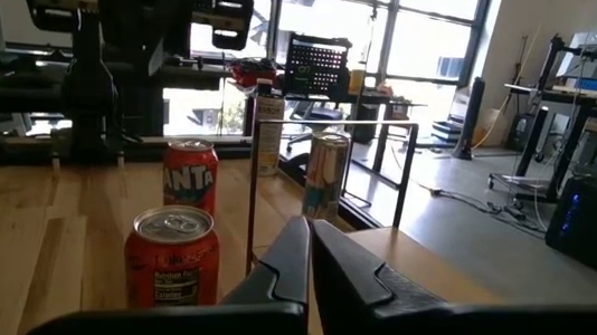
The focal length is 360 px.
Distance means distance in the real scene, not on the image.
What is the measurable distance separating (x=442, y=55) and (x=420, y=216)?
2.587 m

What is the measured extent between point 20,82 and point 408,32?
4.075 metres

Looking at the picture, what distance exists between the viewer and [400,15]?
4103 mm

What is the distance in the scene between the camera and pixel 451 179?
12.097ft

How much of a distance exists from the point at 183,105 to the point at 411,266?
2.916m

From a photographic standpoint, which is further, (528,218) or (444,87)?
(444,87)

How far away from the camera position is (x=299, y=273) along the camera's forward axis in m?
0.069

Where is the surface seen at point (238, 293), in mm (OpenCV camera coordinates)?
(-10, 21, 61)

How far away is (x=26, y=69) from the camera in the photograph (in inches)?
40.16

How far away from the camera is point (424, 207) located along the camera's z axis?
2.965m

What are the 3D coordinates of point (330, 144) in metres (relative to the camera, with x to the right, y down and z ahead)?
(0.042, -0.031, 0.490)

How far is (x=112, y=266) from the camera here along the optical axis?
0.387 meters

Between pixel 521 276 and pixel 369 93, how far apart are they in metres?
1.613

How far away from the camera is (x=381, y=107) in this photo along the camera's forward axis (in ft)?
11.549

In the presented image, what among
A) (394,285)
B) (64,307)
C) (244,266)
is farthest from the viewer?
(244,266)

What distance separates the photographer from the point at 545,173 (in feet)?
11.725

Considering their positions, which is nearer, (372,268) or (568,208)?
(372,268)

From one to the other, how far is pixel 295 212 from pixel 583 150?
325.6cm

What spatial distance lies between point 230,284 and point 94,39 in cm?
45.6

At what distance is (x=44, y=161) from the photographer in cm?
63.0

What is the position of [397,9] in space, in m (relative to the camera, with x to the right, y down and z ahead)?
(1.082, -1.735, 4.034)

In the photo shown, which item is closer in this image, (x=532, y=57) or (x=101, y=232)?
(x=101, y=232)

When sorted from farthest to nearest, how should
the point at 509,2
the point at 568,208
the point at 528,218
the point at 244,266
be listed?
1. the point at 509,2
2. the point at 528,218
3. the point at 568,208
4. the point at 244,266
